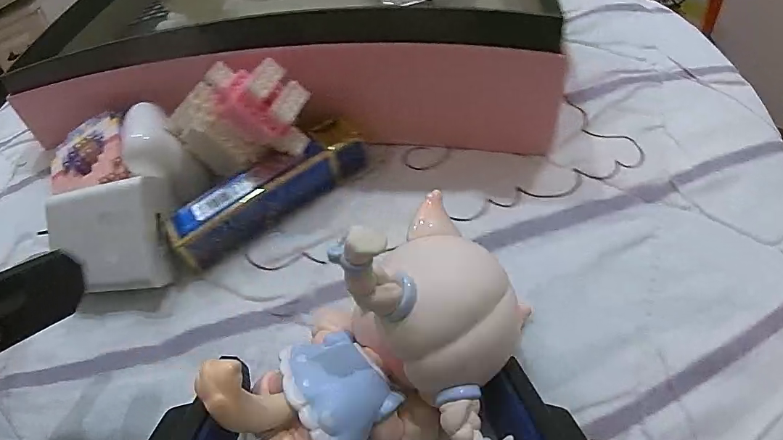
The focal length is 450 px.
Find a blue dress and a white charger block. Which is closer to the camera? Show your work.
Blue dress: at (334, 388), depth ≈ 9.5 cm
White charger block: at (109, 224), depth ≈ 13.9 cm
Compare the depths: 9.5 < 13.9
Closer: blue dress
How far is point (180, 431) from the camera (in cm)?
8.3
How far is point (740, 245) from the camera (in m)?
0.125
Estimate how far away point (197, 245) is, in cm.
14.9
